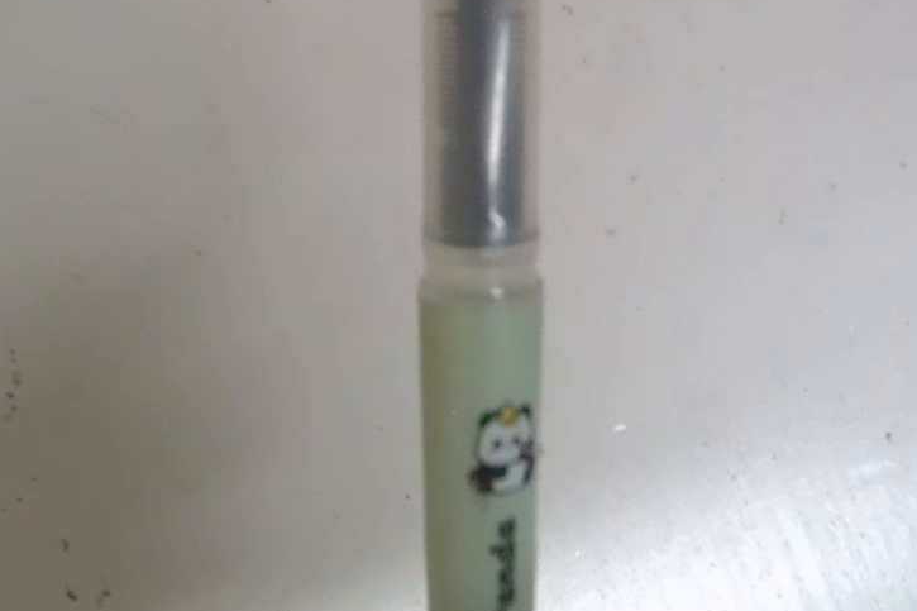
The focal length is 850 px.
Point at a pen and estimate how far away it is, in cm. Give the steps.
Location: (480, 294)
Opposite edges: (420, 347), (539, 347)
Apparent size = 539 - 420 = 119 px
Actual size ≈ 1.1 cm
Depth = focal length * actual size / apparent size = 850 * 1.1 / 119 = 7.9 cm
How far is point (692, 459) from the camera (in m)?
0.190
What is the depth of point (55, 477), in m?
0.178
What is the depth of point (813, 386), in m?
0.194
